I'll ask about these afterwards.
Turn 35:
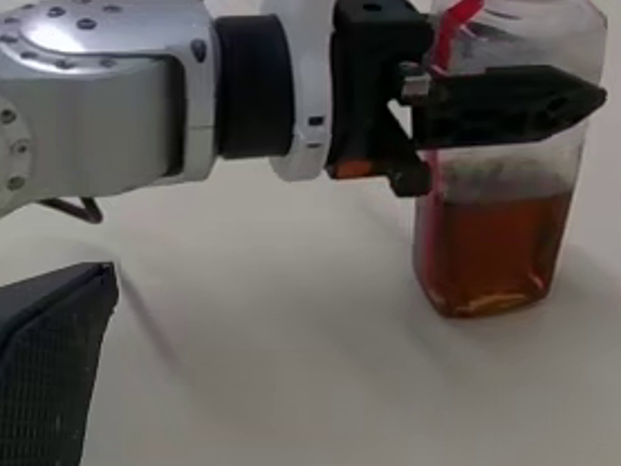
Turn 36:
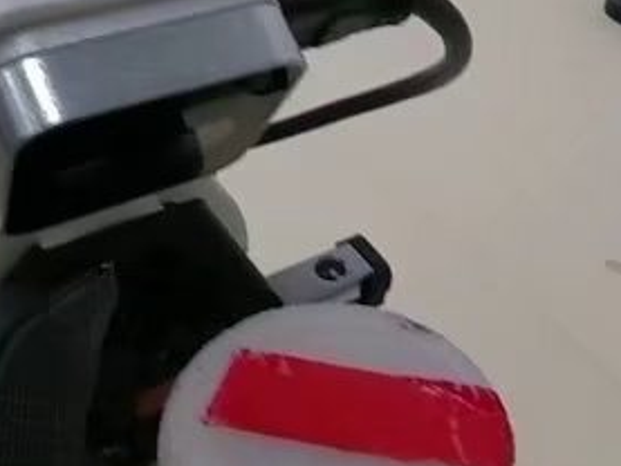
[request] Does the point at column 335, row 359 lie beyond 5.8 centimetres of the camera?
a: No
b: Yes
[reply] b
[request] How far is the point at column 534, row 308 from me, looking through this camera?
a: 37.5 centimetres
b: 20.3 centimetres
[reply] a
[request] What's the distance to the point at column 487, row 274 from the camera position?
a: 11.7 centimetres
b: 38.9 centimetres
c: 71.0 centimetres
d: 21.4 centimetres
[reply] b
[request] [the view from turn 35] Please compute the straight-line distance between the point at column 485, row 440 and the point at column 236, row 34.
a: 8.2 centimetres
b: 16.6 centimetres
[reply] b
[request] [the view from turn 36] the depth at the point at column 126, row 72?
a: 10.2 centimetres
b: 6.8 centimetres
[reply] a
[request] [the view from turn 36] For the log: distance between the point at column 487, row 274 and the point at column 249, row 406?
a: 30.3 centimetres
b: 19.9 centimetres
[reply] a
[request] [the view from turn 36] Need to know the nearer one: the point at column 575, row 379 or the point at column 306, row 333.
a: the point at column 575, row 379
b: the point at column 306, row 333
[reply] b
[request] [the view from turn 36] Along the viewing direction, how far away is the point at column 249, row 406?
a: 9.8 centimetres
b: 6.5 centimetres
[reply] a
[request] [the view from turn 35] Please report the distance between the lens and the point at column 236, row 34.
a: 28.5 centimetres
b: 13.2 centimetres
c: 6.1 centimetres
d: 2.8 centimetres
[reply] a
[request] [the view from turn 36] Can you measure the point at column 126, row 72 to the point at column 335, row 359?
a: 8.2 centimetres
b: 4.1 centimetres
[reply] b
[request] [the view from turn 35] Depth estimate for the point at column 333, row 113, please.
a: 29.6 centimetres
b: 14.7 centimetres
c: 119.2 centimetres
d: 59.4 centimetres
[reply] a
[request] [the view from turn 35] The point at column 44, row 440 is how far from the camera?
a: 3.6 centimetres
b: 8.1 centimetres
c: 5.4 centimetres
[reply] b
